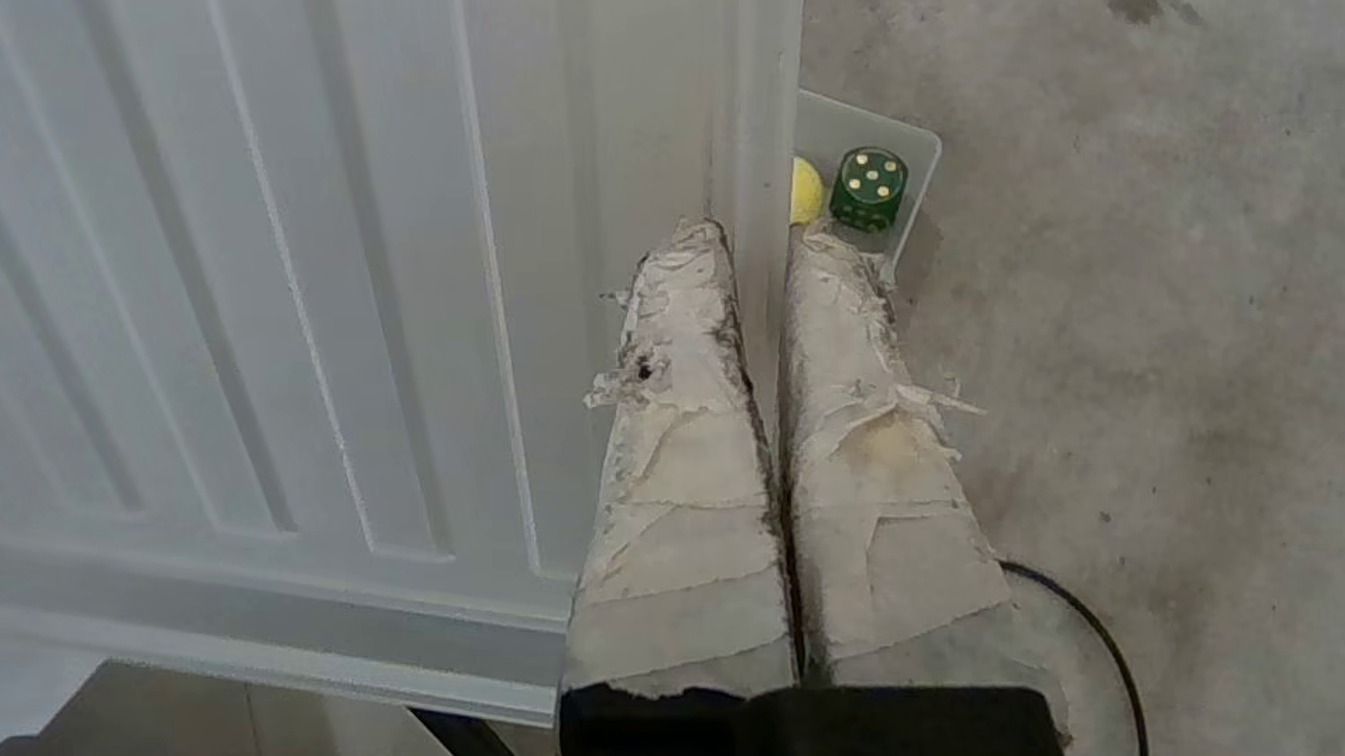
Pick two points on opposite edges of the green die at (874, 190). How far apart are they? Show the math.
Physical span ≈ 5.0 cm
Endpoints: (836, 180), (901, 197)
Apparent span = sqrt((901 - 836)^2 + (197 - 180)^2) = 67 px
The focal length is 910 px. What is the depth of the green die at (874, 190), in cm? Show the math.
Depth = focal length * physical span / apparent span = 910 * 5.0 / 67 = 67.9 cm
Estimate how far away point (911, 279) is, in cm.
70.8
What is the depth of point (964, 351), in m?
0.69
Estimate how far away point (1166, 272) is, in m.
0.69
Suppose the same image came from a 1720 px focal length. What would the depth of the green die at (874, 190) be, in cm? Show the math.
Depth = focal length * physical span / apparent span = 1720 * 5.0 / 67 = 128.4 cm
